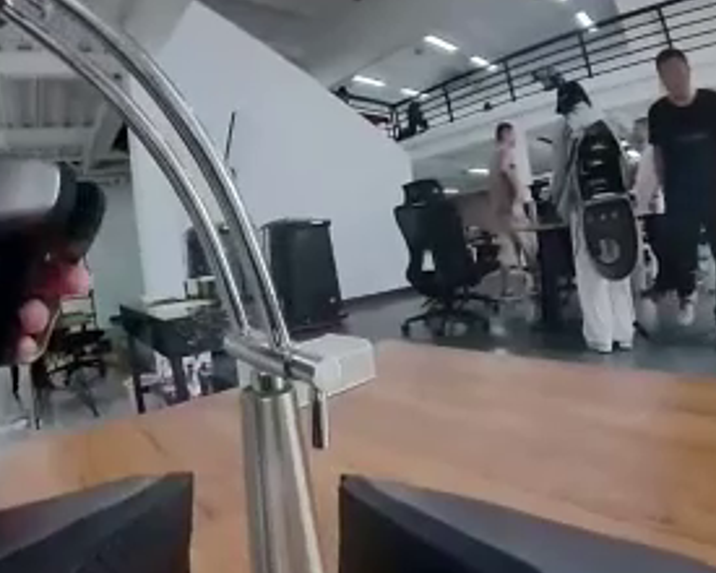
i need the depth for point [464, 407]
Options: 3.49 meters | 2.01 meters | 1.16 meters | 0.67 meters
0.67 meters
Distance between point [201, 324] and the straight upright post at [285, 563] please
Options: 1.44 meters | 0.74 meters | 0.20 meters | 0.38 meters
1.44 meters
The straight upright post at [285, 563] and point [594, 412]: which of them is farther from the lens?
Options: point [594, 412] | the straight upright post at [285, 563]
point [594, 412]
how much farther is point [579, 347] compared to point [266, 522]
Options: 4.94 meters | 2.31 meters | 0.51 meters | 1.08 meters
2.31 meters
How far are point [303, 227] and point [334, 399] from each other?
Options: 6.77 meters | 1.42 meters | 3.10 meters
3.10 meters
